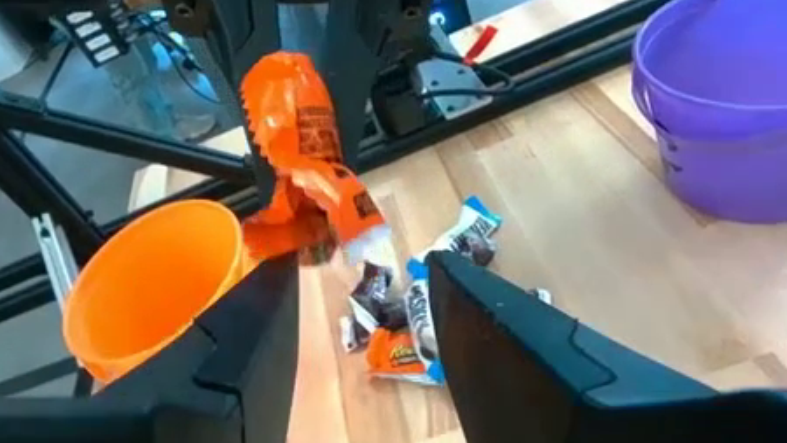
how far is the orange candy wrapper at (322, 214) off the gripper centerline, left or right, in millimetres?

Left by 11 mm

